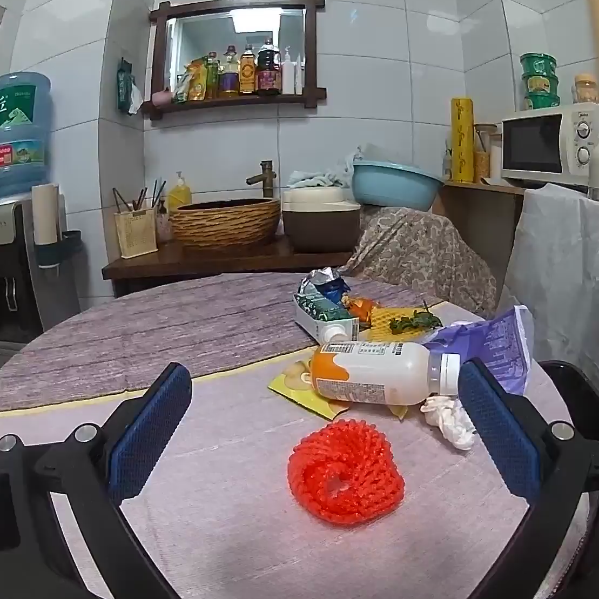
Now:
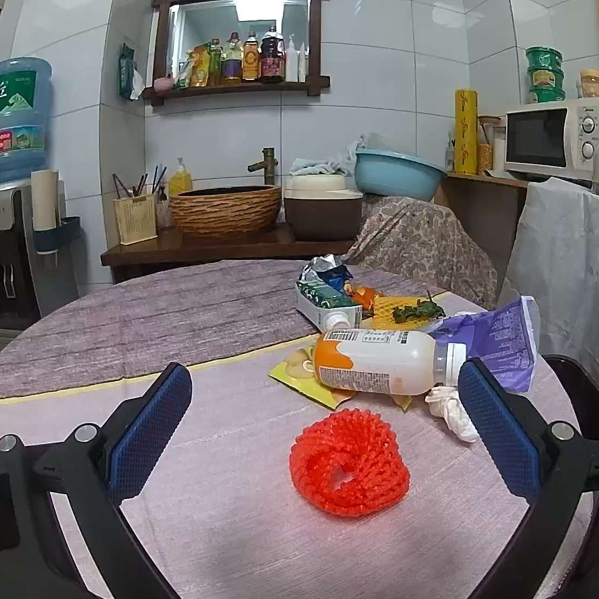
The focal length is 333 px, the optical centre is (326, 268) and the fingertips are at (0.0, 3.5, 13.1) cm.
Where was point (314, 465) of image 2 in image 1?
[311, 474]
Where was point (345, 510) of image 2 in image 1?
[341, 517]
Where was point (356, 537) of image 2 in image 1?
[352, 543]
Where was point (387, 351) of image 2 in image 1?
[382, 362]
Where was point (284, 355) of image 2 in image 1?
[283, 367]
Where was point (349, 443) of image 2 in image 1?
[345, 452]
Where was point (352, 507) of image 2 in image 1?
[348, 515]
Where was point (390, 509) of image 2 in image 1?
[385, 516]
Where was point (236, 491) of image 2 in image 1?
[236, 498]
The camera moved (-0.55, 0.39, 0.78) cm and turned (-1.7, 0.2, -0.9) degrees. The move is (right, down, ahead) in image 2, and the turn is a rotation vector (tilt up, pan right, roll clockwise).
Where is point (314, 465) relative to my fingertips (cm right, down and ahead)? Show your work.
In image 1: (311, 474)
Lens distortion: too large to triangulate
Estimated depth ≈ 18.8 cm
Right of the camera ≈ -0.8 cm
Down from the camera ≈ 12.7 cm
Offset = (right, down, depth) - fingertips = (-0.8, 12.7, 18.8) - (0.0, 3.5, 13.1) = (-0.8, 9.2, 5.7) cm
Is that point where the fingertips would close? no
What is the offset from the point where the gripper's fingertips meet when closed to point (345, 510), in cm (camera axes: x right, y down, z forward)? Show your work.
In image 1: (341, 517)
Lens distortion: too large to triangulate
Estimated depth ≈ 16.3 cm
Right of the camera ≈ 1.2 cm
Down from the camera ≈ 14.7 cm
Offset = (right, down, depth) - fingertips = (1.2, 14.7, 16.3) - (0.0, 3.5, 13.1) = (1.2, 11.2, 3.2) cm
Is that point where the fingertips would close? no
